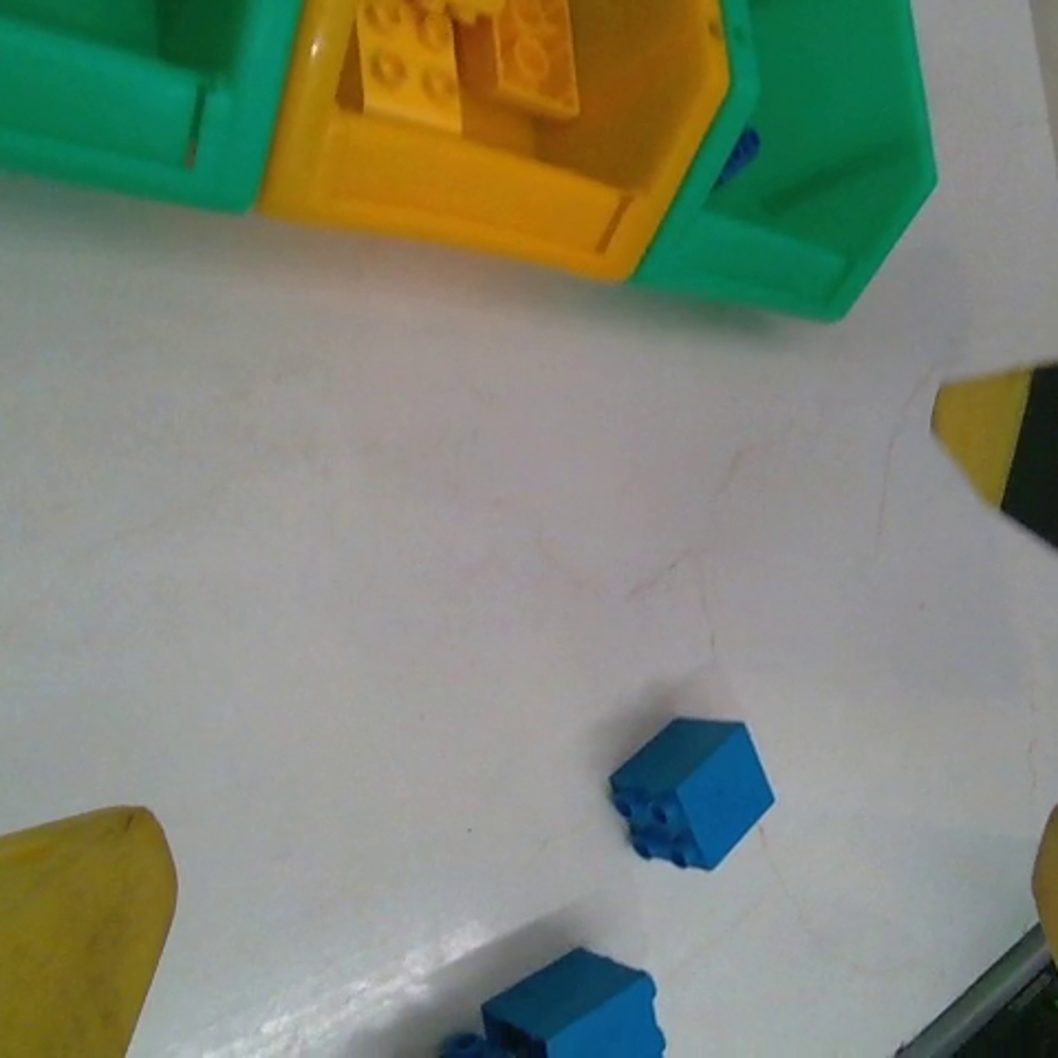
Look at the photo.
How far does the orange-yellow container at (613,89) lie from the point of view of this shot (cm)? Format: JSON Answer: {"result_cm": 27.0}
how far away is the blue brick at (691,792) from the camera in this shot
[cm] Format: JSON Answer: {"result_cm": 27.1}
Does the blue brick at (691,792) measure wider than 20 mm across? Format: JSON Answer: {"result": true}
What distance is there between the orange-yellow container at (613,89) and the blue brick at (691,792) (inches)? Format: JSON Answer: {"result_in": 8.7}
